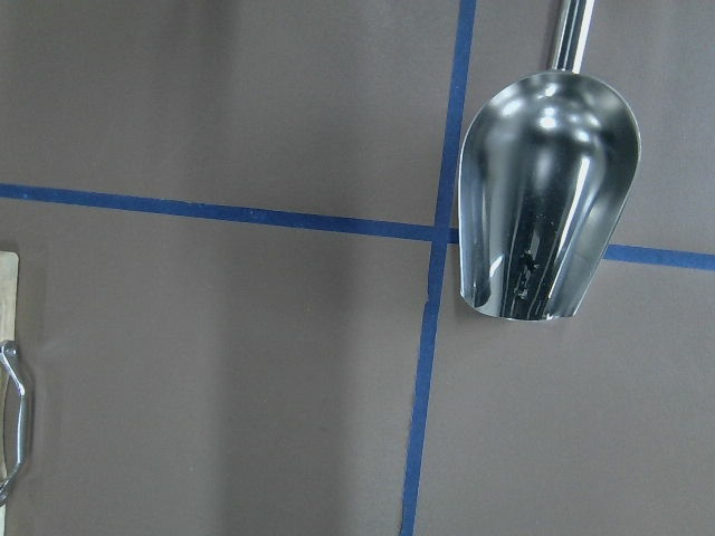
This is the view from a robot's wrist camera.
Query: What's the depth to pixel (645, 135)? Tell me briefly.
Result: About 0.322 m.
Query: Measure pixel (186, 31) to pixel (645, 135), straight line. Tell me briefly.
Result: The distance is about 0.304 m.
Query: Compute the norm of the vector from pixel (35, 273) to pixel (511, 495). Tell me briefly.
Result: Best guess: 0.360 m.
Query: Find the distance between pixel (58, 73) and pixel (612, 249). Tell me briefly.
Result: Roughly 0.388 m in a straight line.
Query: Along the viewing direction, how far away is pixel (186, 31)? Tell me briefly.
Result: It's roughly 0.344 m from the lens.
